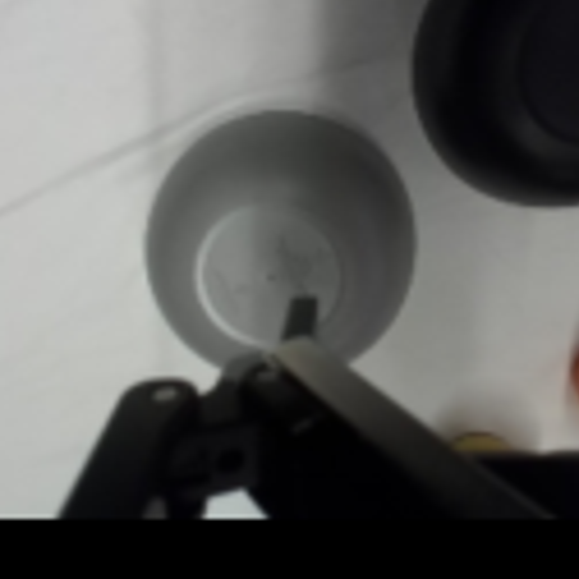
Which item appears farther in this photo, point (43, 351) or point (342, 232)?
point (43, 351)

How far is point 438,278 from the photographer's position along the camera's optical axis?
0.371 metres

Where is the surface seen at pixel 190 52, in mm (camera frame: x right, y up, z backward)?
(-61, 147, -340)

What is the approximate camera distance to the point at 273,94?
34.3 cm

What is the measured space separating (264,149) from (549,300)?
0.220 metres

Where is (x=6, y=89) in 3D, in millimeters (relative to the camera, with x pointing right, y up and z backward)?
(-174, 125, -358)

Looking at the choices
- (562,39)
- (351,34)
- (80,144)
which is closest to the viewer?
(562,39)

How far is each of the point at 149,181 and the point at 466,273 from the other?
0.718 feet

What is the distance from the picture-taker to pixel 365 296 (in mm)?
323

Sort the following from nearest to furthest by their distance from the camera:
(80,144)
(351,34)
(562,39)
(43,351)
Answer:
(562,39) → (351,34) → (80,144) → (43,351)

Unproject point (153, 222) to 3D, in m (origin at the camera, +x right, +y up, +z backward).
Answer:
(-0.079, 0.040, -0.337)

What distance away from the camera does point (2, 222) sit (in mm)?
387

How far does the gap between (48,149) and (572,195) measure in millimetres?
328

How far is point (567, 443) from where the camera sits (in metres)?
0.403

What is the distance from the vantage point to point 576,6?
0.834 feet

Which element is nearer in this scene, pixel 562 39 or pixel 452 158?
pixel 562 39

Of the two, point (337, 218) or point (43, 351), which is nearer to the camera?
point (337, 218)

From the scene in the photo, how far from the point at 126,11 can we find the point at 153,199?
11.6cm

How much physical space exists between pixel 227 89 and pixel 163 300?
0.447 ft

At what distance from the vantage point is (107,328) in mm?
405

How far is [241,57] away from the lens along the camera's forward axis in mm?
338

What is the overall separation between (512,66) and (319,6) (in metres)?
0.126

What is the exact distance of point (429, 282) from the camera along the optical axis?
0.373m
